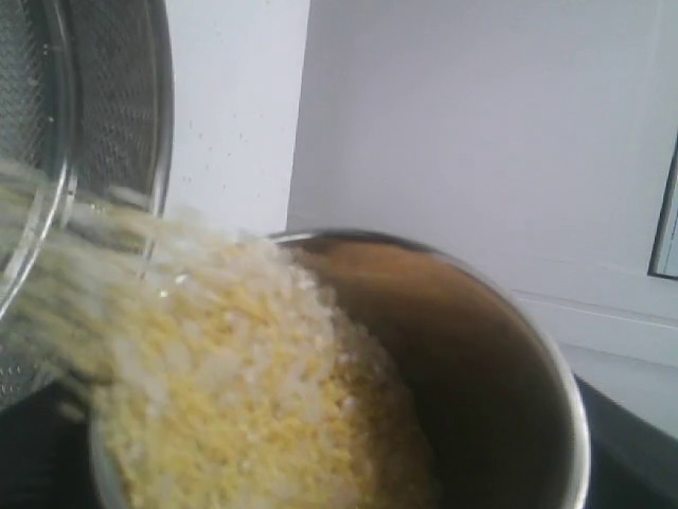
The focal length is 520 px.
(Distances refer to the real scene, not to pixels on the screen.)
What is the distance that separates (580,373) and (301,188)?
20.51 inches

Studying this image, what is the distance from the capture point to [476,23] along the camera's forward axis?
2.557ft

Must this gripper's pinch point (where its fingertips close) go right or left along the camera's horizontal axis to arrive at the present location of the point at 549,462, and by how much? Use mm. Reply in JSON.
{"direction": "right", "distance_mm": 32}

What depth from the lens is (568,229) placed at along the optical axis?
0.76m

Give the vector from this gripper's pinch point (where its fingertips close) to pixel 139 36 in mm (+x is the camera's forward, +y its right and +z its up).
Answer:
(61, -68, 99)

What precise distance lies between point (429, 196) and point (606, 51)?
0.31 meters

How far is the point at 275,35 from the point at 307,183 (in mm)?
525

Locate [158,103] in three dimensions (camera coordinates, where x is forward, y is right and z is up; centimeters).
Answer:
(18.7, -6.4, 4.6)

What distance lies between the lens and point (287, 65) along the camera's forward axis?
1.305 ft

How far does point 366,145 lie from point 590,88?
33.4 centimetres

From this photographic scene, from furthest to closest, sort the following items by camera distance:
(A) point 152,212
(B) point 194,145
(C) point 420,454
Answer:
1. (B) point 194,145
2. (A) point 152,212
3. (C) point 420,454

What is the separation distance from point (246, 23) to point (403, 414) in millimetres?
304

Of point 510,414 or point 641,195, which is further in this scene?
point 641,195

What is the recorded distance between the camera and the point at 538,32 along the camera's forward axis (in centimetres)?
75.4

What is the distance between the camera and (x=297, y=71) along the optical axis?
0.42m

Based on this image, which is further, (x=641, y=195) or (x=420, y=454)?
(x=641, y=195)

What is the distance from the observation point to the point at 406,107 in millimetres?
825

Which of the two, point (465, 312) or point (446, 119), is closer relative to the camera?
point (465, 312)

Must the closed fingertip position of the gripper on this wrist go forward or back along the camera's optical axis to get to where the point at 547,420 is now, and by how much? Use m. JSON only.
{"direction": "back", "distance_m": 0.040}

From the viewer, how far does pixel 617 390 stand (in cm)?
75.9

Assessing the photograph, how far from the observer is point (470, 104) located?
2.598ft

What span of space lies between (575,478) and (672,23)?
0.81 meters

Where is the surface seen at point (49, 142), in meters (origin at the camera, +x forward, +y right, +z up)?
(0.192, -0.105, 0.032)

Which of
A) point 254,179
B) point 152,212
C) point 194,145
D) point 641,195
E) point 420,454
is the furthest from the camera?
point 641,195

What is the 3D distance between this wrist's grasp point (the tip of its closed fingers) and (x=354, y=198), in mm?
753

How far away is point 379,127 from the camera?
2.763 feet

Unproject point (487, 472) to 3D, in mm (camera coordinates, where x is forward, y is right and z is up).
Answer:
(93, 26, -42)
